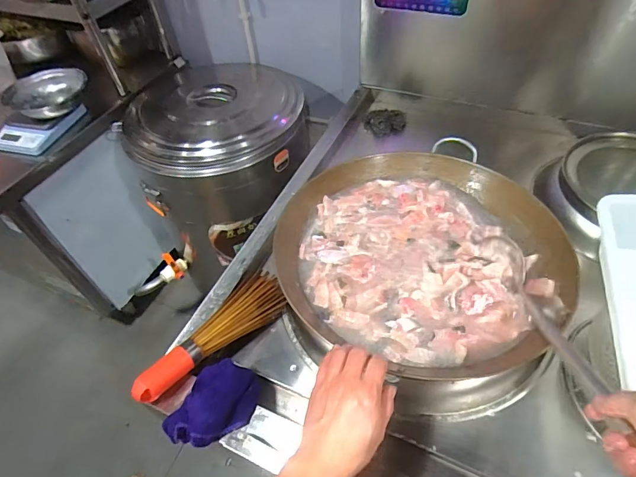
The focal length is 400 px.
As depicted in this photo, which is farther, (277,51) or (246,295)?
(277,51)

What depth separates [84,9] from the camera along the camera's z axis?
43.22 inches

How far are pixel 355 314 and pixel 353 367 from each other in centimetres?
20.6

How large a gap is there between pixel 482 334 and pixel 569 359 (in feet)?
0.458

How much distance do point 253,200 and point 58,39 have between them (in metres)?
0.986

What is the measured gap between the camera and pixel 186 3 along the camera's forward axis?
53.68 inches

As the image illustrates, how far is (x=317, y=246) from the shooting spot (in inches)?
29.65

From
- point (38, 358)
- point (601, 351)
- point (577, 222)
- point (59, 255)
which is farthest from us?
point (38, 358)

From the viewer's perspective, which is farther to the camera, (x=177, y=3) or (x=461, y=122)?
(x=177, y=3)

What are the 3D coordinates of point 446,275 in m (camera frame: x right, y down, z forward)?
(0.217, 0.063, 0.683)

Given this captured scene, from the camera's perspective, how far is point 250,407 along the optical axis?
0.634m

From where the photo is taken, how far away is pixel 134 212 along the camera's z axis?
60.02 inches

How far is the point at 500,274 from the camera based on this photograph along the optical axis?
677 millimetres

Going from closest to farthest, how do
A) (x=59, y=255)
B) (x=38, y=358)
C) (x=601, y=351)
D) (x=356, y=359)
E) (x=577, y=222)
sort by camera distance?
(x=356, y=359) → (x=601, y=351) → (x=577, y=222) → (x=59, y=255) → (x=38, y=358)

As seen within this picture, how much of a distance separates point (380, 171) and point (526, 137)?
1.710 ft

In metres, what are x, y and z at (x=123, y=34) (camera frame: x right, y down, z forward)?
(-0.667, -0.699, 1.381)

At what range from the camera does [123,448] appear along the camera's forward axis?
141.8 cm

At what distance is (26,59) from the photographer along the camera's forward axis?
1426 millimetres

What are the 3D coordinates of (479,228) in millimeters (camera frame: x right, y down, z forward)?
(321, -21, 798)

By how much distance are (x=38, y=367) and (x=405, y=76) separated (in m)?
1.704

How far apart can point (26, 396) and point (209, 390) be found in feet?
4.160

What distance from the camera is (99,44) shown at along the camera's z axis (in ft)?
3.838

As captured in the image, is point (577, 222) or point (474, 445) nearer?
point (474, 445)
